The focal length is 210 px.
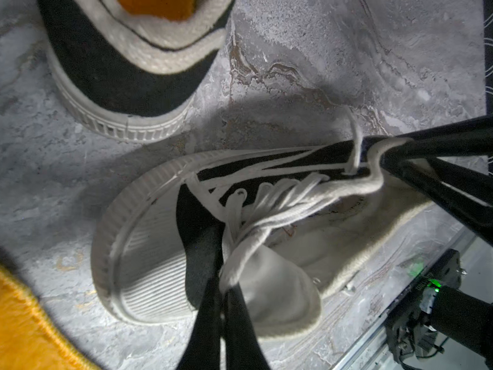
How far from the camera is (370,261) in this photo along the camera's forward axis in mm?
279

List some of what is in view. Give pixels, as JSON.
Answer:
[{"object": "collar", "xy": [389, 191]}]

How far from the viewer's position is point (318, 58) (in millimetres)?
201

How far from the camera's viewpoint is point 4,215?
0.333ft

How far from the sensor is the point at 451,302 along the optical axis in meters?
0.32

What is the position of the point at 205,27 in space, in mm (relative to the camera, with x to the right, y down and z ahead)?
(-16, -57, 76)

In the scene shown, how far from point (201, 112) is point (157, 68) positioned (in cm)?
8.1

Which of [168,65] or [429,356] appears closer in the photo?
[168,65]

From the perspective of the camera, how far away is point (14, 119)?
3.87 inches

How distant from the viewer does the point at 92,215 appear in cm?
12.3

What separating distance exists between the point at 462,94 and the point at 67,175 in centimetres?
51.2

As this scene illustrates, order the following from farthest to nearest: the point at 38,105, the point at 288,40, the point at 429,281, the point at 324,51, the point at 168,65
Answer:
the point at 429,281 > the point at 324,51 > the point at 288,40 > the point at 38,105 > the point at 168,65

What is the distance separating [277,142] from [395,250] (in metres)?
0.24

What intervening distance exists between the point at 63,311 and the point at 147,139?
0.379ft

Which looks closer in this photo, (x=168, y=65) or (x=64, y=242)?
(x=168, y=65)

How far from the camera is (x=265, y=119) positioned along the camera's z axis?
17.9 centimetres

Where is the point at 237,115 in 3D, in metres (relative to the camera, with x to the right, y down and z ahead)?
(-0.008, -0.053, 0.166)

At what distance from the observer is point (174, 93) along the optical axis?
8.7cm
